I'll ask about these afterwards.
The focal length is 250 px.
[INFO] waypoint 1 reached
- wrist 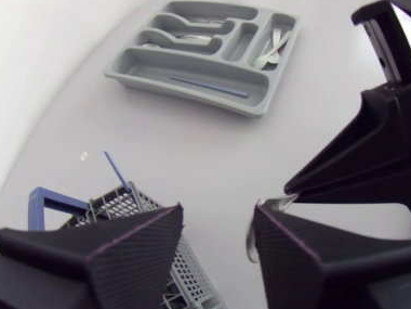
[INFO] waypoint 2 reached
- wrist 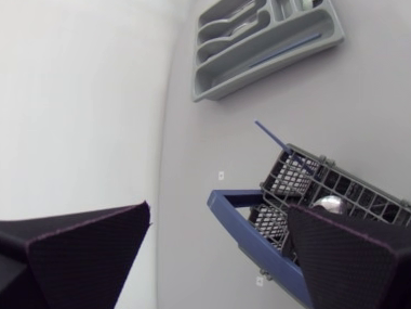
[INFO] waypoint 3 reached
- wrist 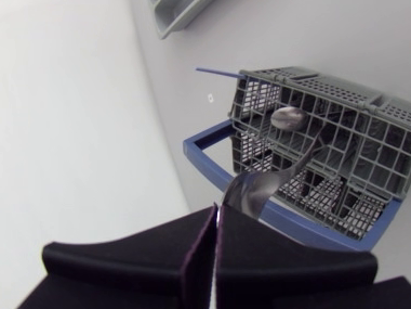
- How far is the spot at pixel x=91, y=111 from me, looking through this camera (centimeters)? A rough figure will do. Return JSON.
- {"result_cm": 65}
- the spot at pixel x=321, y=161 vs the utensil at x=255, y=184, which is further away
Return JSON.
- {"result": "spot at pixel x=321, y=161"}
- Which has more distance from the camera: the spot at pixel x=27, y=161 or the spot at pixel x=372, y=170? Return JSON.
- {"result": "spot at pixel x=27, y=161"}
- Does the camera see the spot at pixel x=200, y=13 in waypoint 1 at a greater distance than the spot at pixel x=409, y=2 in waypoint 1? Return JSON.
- {"result": false}
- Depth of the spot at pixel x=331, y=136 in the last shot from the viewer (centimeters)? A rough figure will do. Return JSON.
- {"result_cm": 22}
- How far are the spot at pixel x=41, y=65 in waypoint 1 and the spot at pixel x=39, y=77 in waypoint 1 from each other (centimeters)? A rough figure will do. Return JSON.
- {"result_cm": 3}
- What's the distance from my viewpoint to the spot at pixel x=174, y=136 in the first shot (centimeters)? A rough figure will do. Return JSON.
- {"result_cm": 43}
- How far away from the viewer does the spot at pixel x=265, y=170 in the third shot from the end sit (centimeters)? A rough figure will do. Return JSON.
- {"result_cm": 36}
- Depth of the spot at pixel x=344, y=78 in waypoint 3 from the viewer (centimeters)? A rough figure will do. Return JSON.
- {"result_cm": 29}
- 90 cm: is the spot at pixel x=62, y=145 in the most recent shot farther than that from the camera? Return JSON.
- {"result": false}
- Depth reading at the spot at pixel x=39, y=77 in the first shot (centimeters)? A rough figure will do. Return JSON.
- {"result_cm": 55}
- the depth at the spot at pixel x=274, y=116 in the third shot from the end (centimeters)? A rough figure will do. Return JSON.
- {"result_cm": 40}
